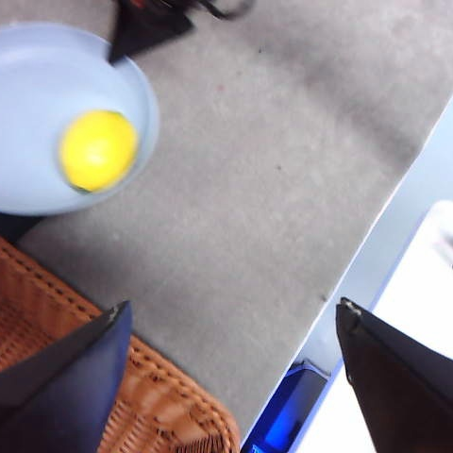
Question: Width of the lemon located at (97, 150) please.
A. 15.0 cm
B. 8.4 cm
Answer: B

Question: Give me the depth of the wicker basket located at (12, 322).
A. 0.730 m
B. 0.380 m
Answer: B

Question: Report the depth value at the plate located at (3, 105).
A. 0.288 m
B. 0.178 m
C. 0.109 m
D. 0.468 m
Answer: D

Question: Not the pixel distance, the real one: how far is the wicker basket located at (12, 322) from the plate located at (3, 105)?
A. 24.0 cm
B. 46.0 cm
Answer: A

